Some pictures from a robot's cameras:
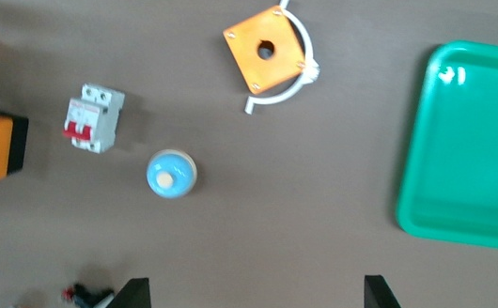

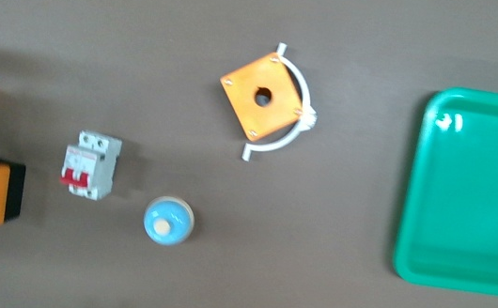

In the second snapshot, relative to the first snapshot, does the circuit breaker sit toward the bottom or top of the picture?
bottom
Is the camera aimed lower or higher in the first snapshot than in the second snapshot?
lower
